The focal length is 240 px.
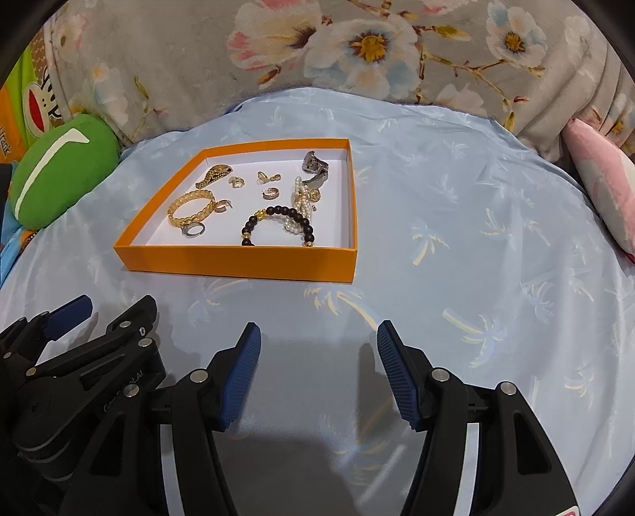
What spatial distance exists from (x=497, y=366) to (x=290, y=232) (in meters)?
0.19

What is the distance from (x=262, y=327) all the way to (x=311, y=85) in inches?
18.05

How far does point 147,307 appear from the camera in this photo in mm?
128

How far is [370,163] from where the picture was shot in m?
0.29

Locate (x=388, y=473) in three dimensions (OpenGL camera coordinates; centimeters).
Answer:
(3.4, -10.0, -8.4)

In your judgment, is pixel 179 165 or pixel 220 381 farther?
pixel 179 165

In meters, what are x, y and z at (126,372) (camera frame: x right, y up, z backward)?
(-0.076, -0.042, -0.068)

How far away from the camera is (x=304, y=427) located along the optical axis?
104mm

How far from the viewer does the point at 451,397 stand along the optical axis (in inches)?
2.41

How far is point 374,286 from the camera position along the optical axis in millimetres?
166

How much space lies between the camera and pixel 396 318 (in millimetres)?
147

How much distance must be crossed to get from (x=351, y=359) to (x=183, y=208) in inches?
9.45

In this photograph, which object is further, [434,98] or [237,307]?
[434,98]

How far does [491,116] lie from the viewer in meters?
0.37

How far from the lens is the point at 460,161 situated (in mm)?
282

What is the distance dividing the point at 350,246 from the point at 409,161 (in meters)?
0.20

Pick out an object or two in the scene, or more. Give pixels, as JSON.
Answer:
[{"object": "pink pillow", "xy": [603, 179]}]
